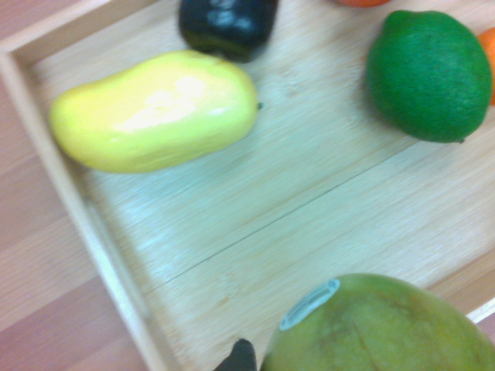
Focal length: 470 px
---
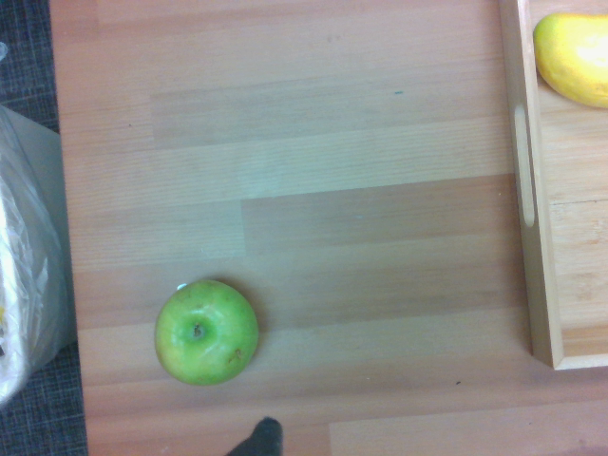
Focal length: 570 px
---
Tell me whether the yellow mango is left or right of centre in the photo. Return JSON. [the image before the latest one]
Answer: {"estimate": "left"}
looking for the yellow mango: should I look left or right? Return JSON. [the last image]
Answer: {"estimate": "right"}
